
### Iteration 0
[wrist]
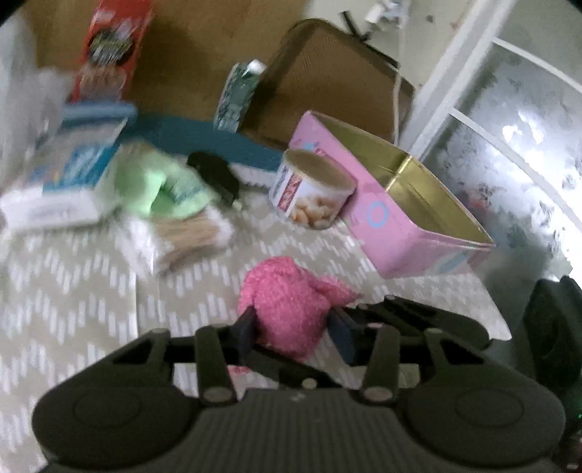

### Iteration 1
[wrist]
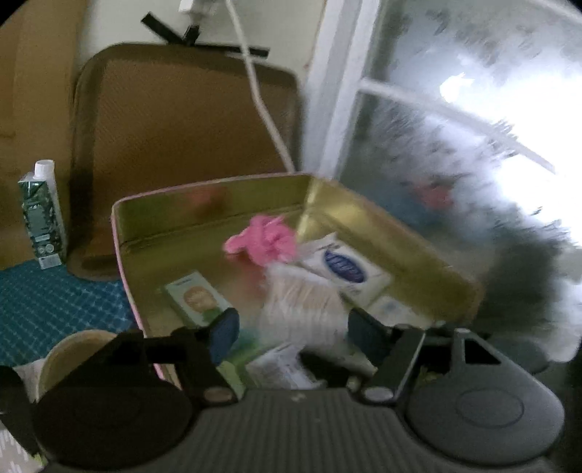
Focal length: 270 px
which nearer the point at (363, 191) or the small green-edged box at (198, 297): The small green-edged box at (198, 297)
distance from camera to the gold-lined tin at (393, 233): 337 millimetres
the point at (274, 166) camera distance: 440 millimetres
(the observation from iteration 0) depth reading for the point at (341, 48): 418 millimetres
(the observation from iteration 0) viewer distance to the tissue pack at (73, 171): 128 millimetres
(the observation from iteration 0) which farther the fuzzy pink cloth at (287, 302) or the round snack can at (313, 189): The round snack can
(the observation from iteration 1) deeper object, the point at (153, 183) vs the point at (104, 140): The point at (153, 183)
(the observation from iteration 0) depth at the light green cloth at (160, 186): 175 millimetres
